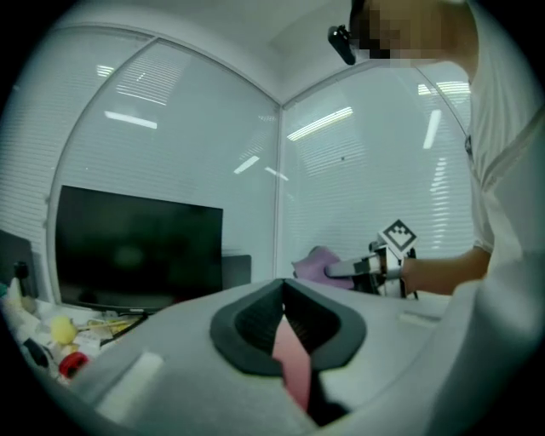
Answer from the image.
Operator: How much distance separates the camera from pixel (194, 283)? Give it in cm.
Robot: about 39.3 cm
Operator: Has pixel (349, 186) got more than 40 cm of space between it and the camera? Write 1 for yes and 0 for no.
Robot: 1
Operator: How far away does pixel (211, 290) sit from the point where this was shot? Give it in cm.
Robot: about 42.9 cm
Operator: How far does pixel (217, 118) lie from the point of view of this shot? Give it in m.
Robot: about 0.646 m
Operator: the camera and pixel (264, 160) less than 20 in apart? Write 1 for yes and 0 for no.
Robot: 0
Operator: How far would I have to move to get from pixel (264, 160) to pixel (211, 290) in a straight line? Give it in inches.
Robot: about 34.4 in
